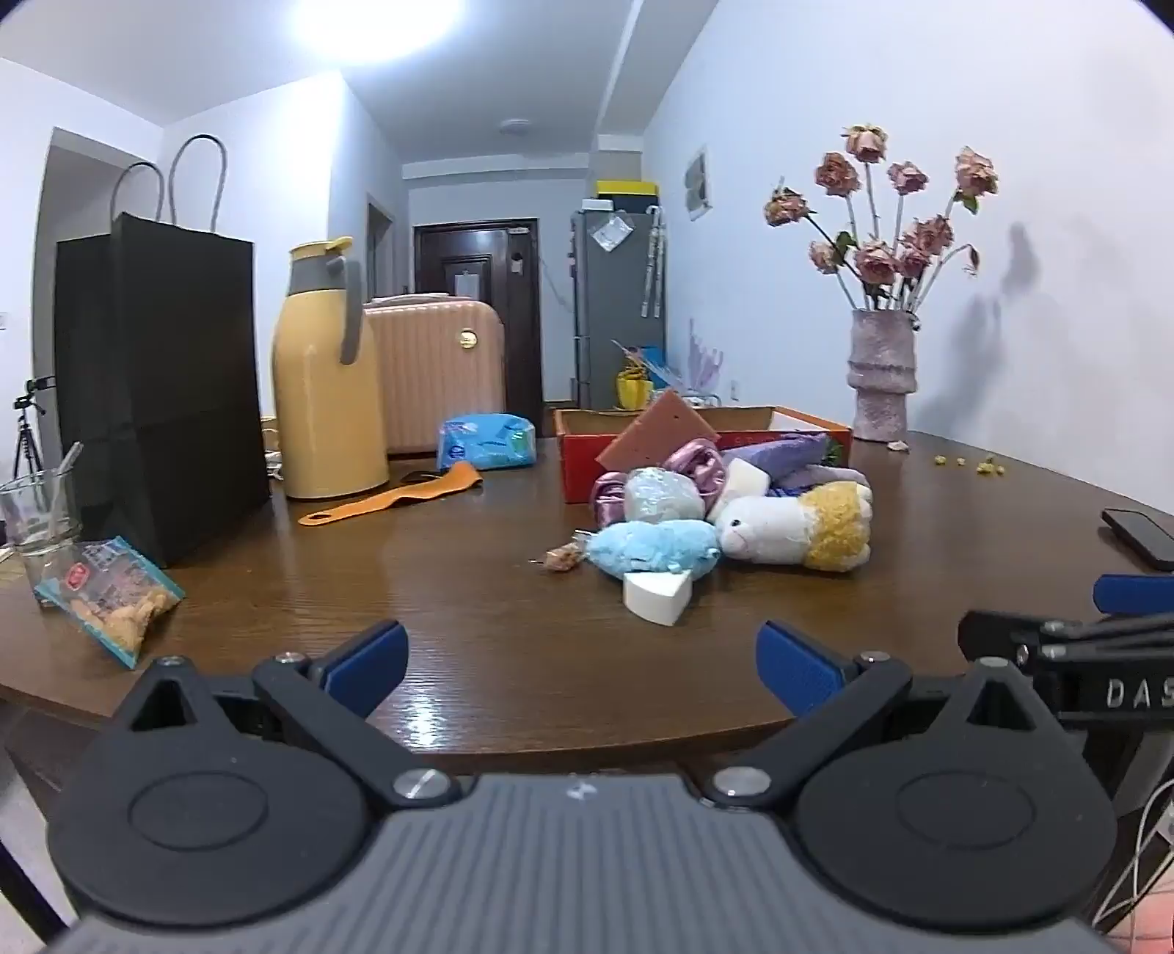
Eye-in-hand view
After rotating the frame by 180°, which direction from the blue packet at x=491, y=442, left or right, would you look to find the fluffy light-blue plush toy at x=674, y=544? left
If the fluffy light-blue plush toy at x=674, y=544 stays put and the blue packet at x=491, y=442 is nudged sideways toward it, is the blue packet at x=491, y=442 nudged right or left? right
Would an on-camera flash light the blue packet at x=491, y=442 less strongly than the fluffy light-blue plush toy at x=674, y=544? yes
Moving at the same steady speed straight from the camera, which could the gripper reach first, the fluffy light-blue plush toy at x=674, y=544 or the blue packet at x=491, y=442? the fluffy light-blue plush toy
